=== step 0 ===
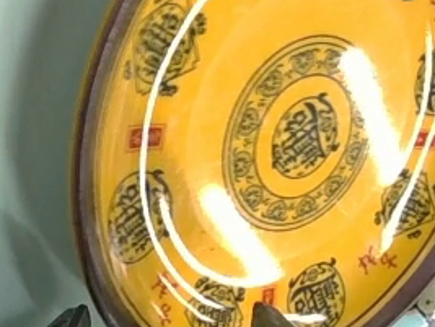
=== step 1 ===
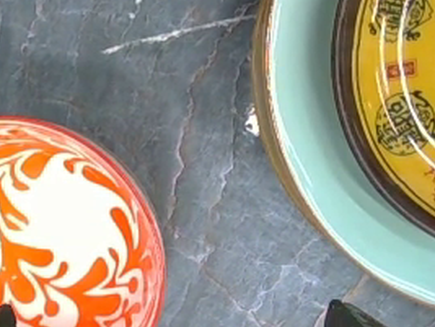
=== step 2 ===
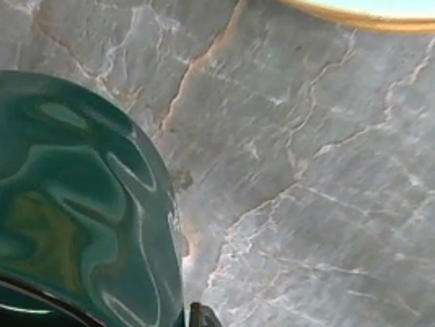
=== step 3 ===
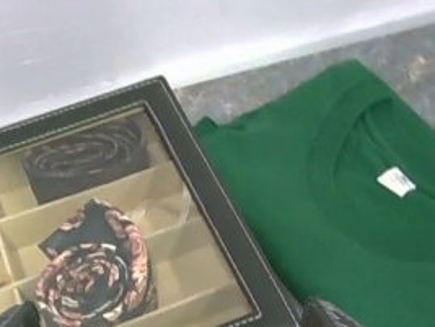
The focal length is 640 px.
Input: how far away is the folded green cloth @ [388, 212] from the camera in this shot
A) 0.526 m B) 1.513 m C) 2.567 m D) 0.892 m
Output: A)
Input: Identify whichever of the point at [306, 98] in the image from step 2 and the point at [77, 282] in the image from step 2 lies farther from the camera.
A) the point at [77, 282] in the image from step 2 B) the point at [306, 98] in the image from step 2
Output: B)
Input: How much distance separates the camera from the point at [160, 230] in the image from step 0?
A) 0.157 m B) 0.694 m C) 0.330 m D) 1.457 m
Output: A)
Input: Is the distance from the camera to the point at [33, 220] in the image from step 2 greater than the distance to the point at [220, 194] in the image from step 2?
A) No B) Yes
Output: A)
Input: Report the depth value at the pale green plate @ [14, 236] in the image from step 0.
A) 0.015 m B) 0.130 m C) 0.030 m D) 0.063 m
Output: B)
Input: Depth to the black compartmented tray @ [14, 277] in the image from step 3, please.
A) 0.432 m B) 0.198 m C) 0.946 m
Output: A)
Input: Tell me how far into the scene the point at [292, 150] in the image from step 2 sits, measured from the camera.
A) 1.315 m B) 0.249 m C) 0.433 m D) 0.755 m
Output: B)
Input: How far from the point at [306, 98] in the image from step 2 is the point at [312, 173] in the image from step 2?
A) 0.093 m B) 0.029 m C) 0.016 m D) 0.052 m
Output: B)
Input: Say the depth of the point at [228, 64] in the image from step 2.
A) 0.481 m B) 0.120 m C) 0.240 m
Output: C)
